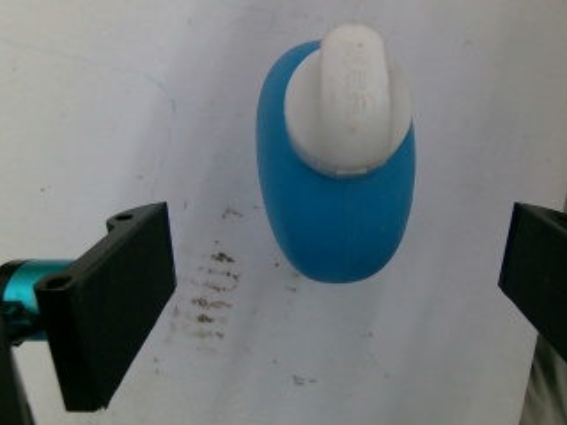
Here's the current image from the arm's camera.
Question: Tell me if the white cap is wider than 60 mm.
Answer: No

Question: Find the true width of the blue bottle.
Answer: 49 mm

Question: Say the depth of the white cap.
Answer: 89 mm

